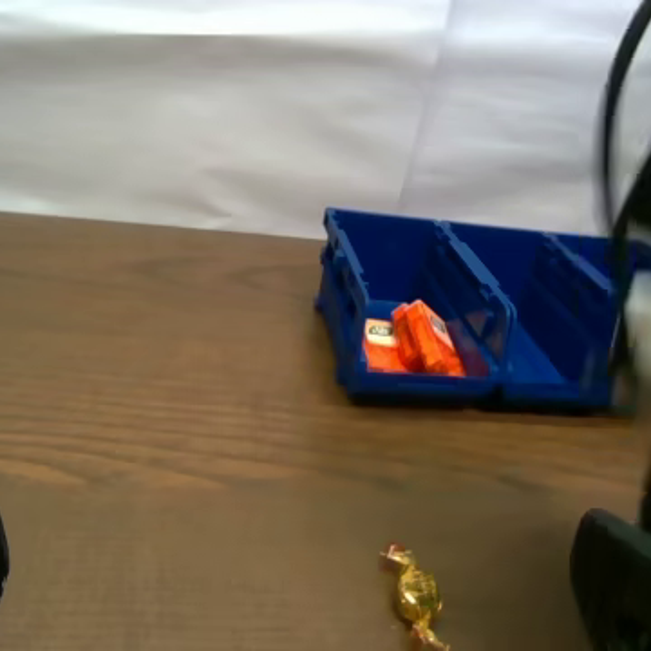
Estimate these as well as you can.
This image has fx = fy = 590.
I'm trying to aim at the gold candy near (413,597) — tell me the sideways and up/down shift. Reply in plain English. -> Getting the TCP in line with the gold candy near (413,597) takes 55 mm to the right and 157 mm down.
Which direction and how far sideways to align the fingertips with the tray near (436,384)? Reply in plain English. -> The lateral move that lines the hand up with the tray near (436,384) is 87 mm to the right.
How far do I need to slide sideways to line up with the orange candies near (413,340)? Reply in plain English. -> Lining my fingers up with the orange candies near (413,340) takes a sideways move of 75 mm to the right.
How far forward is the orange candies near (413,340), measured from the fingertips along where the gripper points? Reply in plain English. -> Measured along the approach axis, the fingertips are short of the orange candies near (413,340) by 292 mm.
